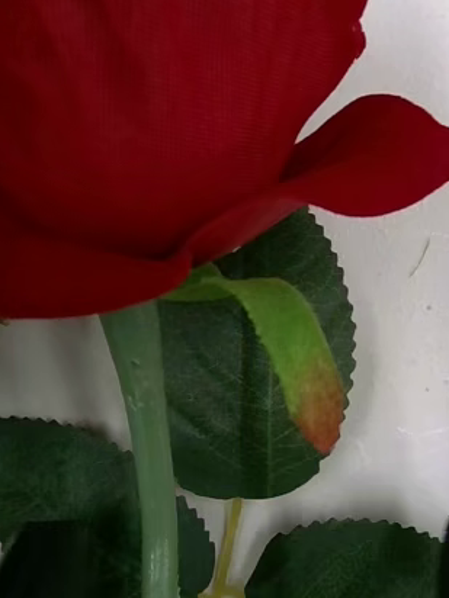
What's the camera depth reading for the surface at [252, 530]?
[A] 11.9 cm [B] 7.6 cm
A
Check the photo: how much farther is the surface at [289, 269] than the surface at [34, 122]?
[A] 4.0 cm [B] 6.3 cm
B
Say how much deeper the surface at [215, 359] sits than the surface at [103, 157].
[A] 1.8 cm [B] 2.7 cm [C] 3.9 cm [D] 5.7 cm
D
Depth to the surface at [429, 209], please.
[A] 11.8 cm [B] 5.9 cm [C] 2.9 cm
A
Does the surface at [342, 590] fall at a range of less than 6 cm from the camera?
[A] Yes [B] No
B
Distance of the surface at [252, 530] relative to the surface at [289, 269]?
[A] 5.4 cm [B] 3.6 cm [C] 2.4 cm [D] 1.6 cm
A
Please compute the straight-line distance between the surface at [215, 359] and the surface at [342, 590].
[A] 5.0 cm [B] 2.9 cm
A
